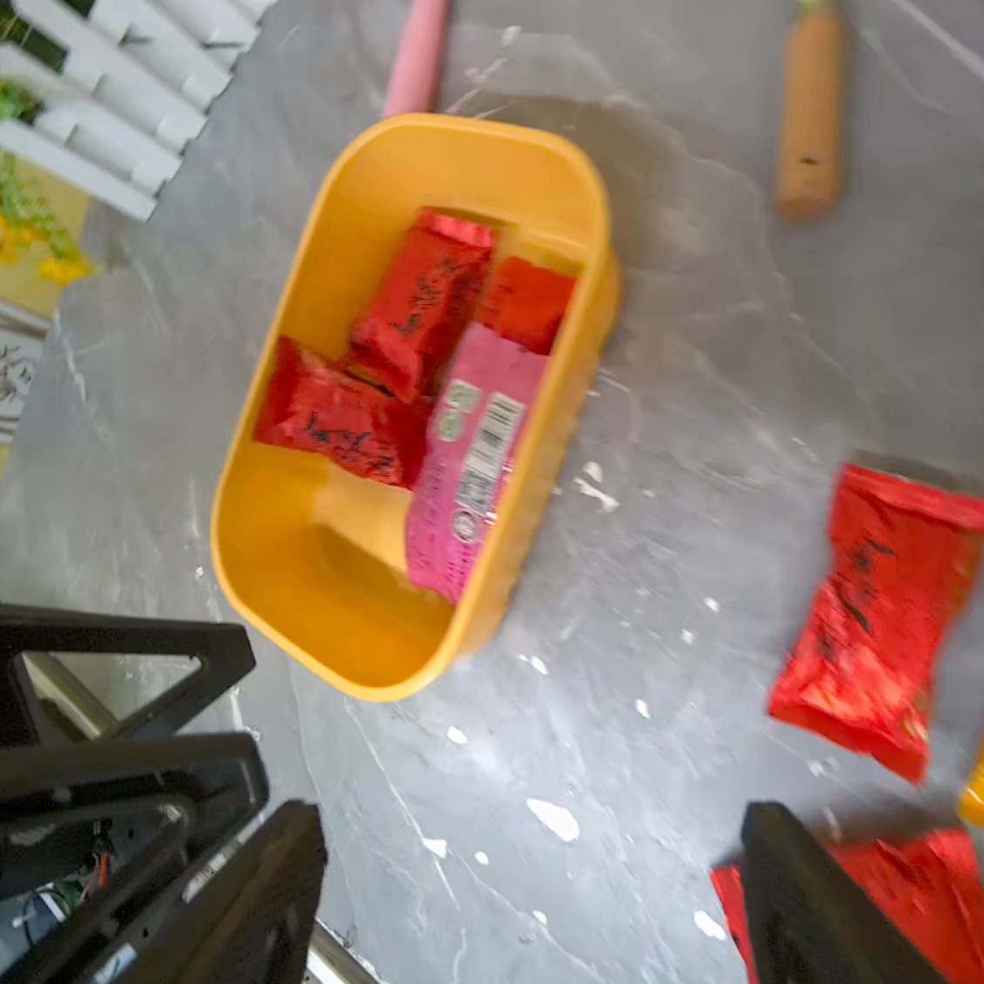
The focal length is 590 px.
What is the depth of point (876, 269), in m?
0.25
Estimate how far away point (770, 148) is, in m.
0.28
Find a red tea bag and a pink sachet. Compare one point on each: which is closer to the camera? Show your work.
Red tea bag: at (406, 335), depth ≈ 30.7 cm
Pink sachet: at (494, 378), depth ≈ 26.4 cm
Comparison: 26.4 < 30.7
Answer: pink sachet
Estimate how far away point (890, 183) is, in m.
0.25
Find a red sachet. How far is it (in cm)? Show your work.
Position in the image: (907, 531)
Edge pixels: (844, 745), (919, 484)
Size in pixels = √((919 − 844)² + (745 − 484)²) = 272 px
True size ≈ 9.5 cm
Distance = focal length × true size / size in pixels = 590 × 9.5 / 272 = 20.6 cm
